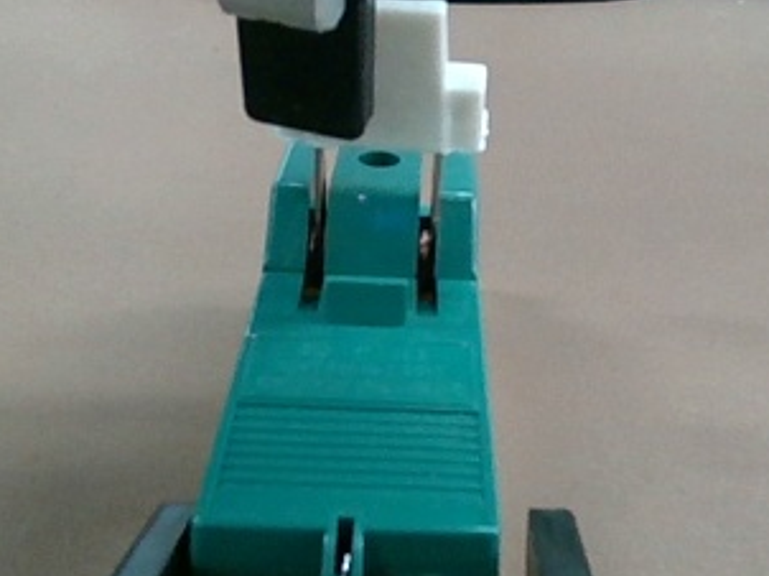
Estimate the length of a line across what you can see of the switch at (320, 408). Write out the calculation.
Actual span ≈ 4.3 cm
Opposite edges: (225, 401), (489, 422)
Span in the image = √((489 − 225)² + (422 − 401)²) = 265 px
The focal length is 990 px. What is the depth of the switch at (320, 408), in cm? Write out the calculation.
Depth = focal length × actual span / span in the image = 990 × 4.3 / 265 = 16.1 cm
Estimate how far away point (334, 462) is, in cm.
14.8
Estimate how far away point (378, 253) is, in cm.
18.9
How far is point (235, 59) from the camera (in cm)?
43.4
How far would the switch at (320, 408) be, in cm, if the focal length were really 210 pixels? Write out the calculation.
Depth = focal length × actual span / span in the image = 210 × 4.3 / 265 = 3.4 cm
